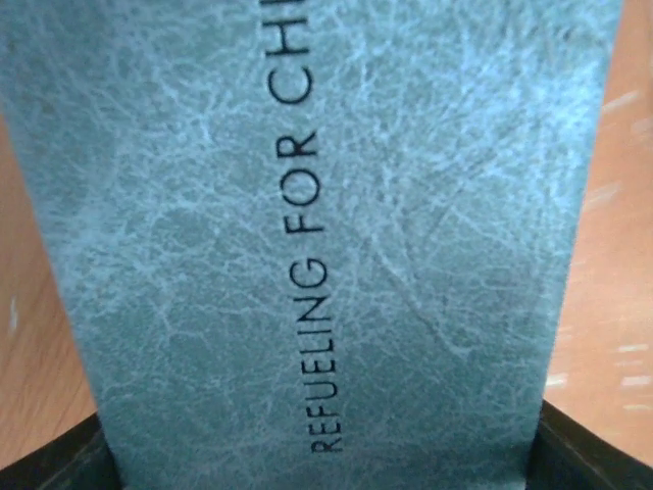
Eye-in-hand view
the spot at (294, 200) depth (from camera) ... 46 millimeters.
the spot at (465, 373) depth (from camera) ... 55 millimeters.
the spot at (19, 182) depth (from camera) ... 107 millimeters.
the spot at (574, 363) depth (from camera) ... 156 millimeters.
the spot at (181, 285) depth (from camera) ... 50 millimeters.
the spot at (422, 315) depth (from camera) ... 52 millimeters.
